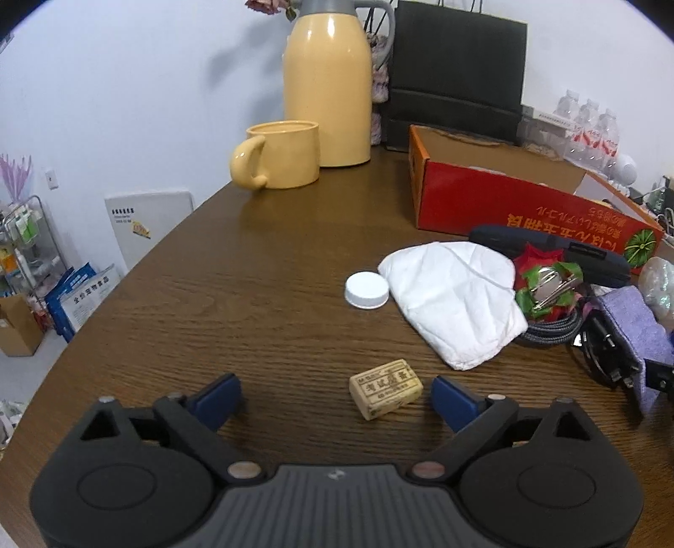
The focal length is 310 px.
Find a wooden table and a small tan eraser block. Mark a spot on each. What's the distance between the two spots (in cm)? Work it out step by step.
Wooden table: at (236, 270), depth ≈ 24.5 cm
Small tan eraser block: at (386, 388), depth ≈ 14.8 cm
Offset across the image ≈ 12.6 cm
Depth offset = 24.5 − 14.8 = 9.7 cm
Distance = √(offset across the image² + depth offset²) = √(12.6² + 9.7²) = 15.9 cm
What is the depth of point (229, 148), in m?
0.725
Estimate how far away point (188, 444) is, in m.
0.067
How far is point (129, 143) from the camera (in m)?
0.737
